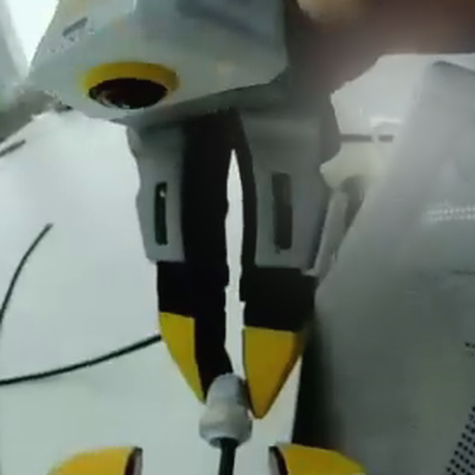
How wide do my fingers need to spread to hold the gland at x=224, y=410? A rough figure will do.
around 2 centimetres
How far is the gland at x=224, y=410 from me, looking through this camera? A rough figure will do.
around 13 centimetres
